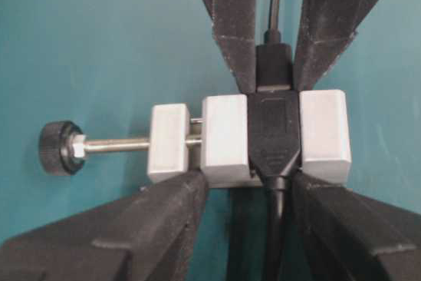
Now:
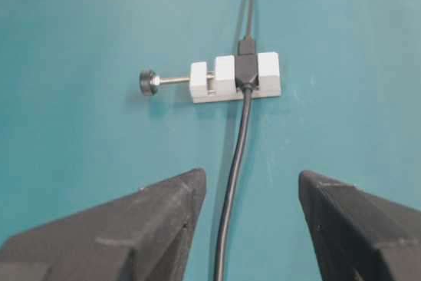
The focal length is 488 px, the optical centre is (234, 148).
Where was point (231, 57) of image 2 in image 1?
[241, 101]
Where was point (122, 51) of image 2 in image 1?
[26, 38]
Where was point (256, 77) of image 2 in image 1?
[297, 157]
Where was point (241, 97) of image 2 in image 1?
[260, 185]
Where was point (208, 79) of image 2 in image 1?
[189, 148]
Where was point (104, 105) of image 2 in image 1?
out of view
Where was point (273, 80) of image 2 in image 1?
[336, 168]
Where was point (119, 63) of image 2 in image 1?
[18, 68]
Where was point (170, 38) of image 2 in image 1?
[120, 11]
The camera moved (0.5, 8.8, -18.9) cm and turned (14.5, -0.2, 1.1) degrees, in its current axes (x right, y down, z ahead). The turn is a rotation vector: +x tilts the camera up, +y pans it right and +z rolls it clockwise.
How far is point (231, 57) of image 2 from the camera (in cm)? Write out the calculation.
Match in image 1: (241, 101)
Lens distortion: small
Corrected for the turn = (241, 101) rotated by (-14.5, 0.2, -1.1) degrees = (243, 225)
Parallax in y = 225 - 57 = 168 px
Pixels from centre = 225 - 148 = 77 px
Depth = (focal length × move down - pixels from centre × move ahead) / parallax = (488 × 8.8 - 77 × (-18.9)) / 168 = (4294.4 - (-1455.3)) / 168 = 5749.7 / 168 = 34.2 cm
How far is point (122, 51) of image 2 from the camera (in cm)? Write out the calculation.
Match in image 1: (26, 38)
Lens distortion: small
Corrected for the turn = (26, 38) rotated by (-14.5, 0.2, -1.1) degrees = (32, 167)
Parallax in y = 167 - 51 = 116 px
Pixels from centre = 167 - 148 = 19 px
Depth = (focal length × move down - pixels from centre × move ahead) / parallax = (488 × 8.8 - 19 × (-18.9)) / 116 = (4294.4 - (-359.1)) / 116 = 4653.5 / 116 = 40.1 cm
